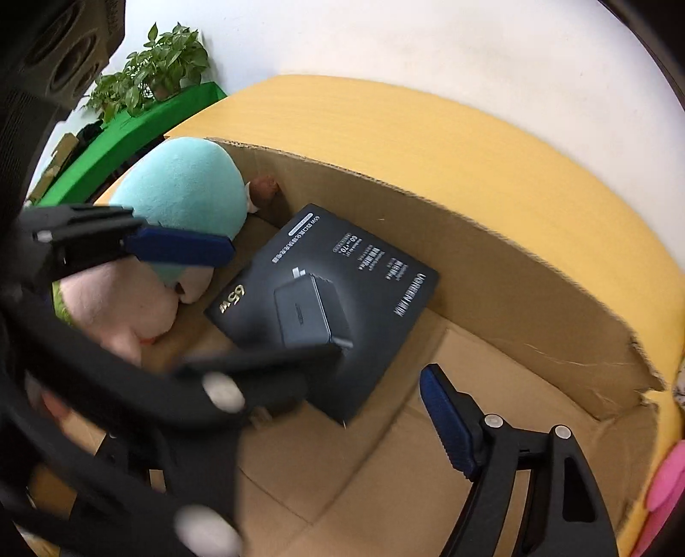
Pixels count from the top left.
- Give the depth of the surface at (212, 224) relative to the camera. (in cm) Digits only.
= 14.5
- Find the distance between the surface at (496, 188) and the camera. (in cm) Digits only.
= 25.1
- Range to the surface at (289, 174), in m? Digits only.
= 0.167
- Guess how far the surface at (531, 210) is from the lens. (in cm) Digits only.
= 23.4
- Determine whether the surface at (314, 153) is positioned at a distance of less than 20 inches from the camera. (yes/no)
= Yes.
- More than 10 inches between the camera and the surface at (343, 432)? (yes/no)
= No.
